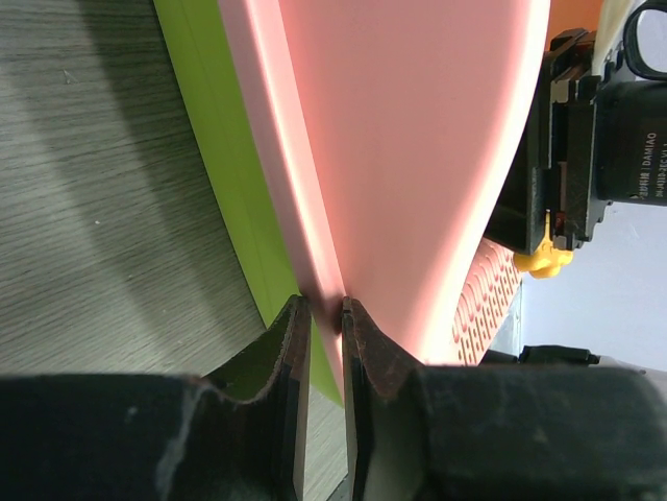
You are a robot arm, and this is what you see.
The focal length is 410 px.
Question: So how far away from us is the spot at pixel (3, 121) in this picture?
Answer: The depth is 0.130 meters.

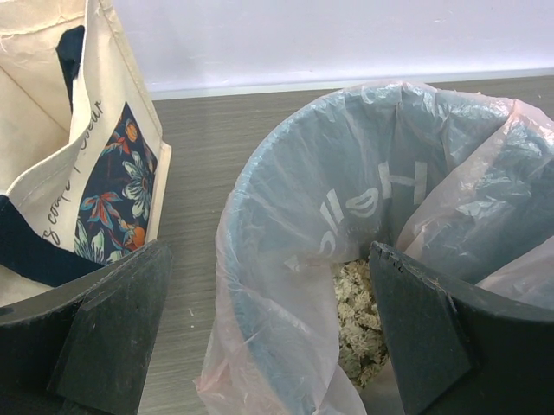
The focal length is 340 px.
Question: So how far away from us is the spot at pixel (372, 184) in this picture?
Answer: The depth is 0.315 meters.

